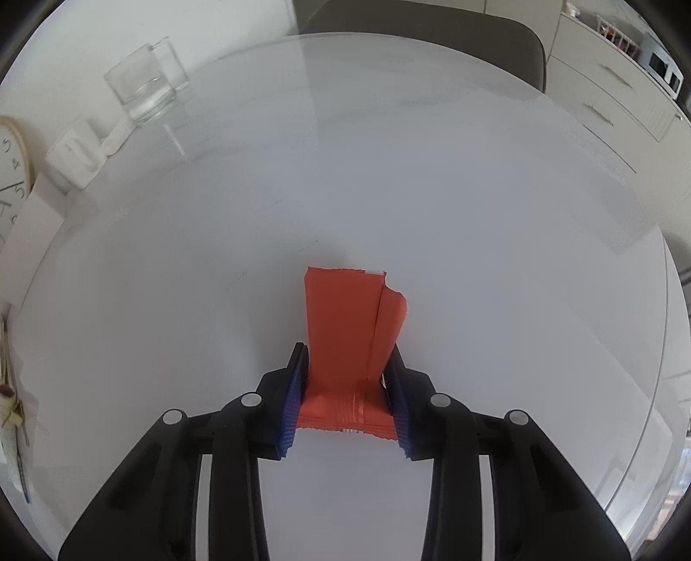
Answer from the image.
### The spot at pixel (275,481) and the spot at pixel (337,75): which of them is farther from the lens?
the spot at pixel (337,75)

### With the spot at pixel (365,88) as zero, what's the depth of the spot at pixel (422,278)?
about -3.0 in

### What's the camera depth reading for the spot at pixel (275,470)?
about 4.3 in

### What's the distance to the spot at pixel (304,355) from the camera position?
about 4.2 in

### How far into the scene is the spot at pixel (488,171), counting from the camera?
about 6.5 in

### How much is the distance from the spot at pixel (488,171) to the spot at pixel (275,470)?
about 9.3 in

